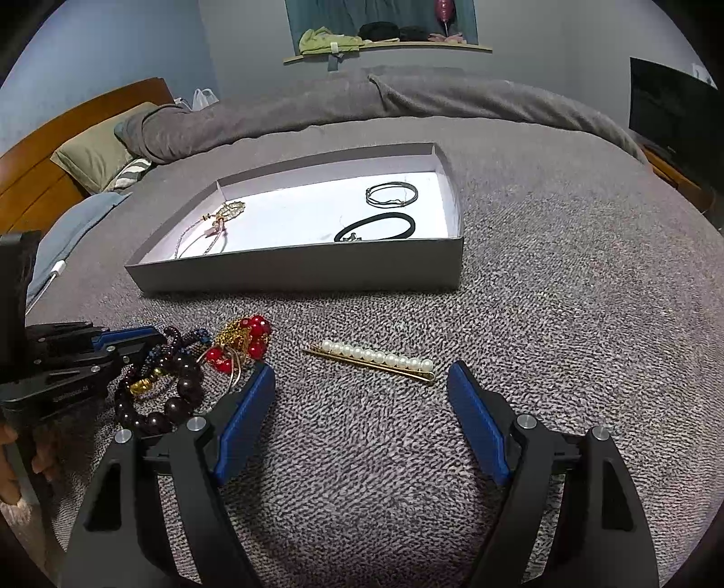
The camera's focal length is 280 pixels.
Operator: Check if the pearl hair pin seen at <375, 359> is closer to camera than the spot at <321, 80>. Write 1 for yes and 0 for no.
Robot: 1
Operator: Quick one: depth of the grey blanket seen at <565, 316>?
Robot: 0.124 metres
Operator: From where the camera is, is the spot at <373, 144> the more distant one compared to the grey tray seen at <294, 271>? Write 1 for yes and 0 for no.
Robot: 1
